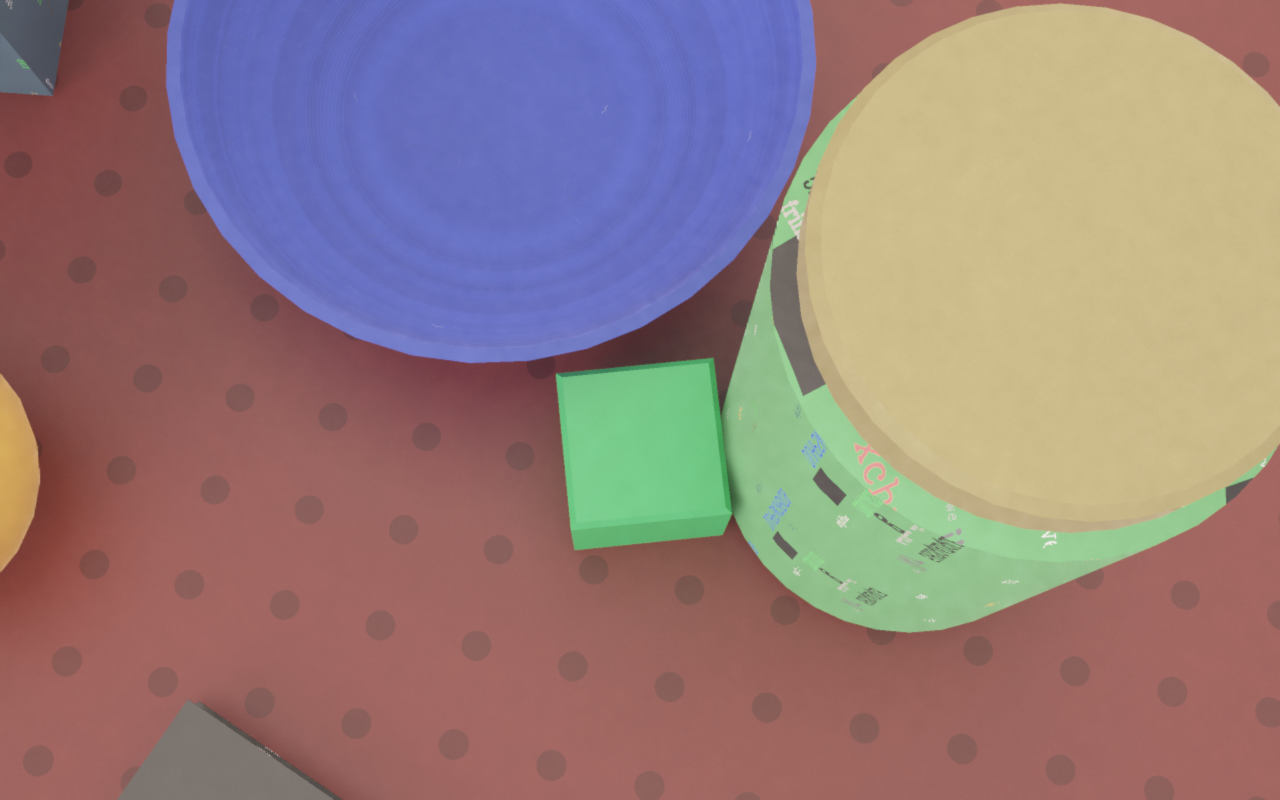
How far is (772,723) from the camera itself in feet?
1.208

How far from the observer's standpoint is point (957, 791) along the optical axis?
14.38 inches

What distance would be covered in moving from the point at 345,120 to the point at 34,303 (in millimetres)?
86

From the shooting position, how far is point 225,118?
1.215 ft

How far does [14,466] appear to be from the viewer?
0.340 meters

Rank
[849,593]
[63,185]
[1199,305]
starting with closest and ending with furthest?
[1199,305] < [849,593] < [63,185]

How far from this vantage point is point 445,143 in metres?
0.394

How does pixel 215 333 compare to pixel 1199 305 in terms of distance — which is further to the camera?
pixel 215 333

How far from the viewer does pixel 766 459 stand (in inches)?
11.75

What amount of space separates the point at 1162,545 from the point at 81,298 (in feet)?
0.858

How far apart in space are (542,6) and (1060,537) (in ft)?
0.713

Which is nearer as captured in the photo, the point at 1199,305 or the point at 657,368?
the point at 1199,305

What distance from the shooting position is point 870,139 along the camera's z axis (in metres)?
0.237

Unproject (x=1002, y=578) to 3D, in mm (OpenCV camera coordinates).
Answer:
(59, 29, 266)

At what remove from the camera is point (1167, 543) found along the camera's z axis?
37.9 cm

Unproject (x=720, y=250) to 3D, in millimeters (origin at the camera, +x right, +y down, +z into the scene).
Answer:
(17, -32, 353)

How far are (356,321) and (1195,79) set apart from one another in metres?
0.180
